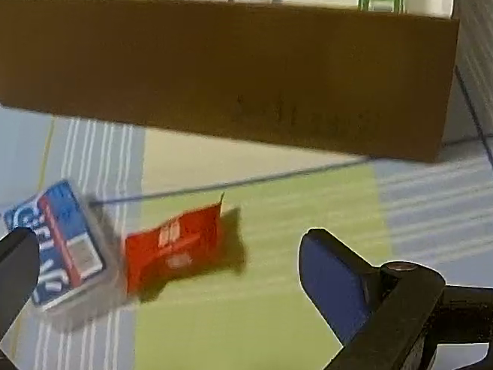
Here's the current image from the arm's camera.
Ignore everything else; how wide is the red packet seen at (185, 240)? Use m. -> 0.031 metres
Need depth of the red packet seen at (185, 240) from the camera. Use m. -> 0.298 metres
